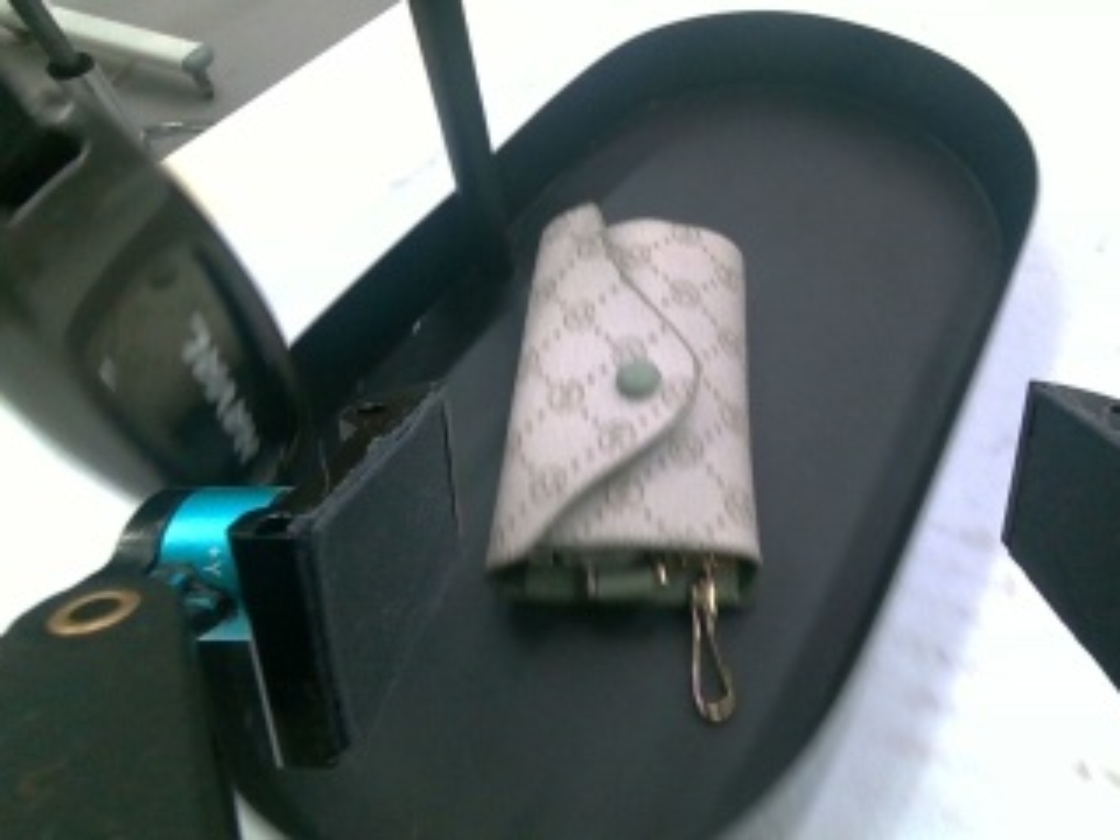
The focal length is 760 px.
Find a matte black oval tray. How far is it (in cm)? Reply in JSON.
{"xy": [785, 131], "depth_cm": 28.7}
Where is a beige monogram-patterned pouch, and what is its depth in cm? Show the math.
Location: (624, 516)
Edge pixels: (510, 439), (752, 480)
Size in pixels = sqrt((752 - 510)^2 + (480 - 439)^2) = 245 px
Physical size: about 5.7 cm
Depth = focal length * physical size / size in pixels = 760 * 5.7 / 245 = 17.7 cm
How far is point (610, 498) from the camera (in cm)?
16.7
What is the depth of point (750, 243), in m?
0.253
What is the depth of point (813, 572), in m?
0.188
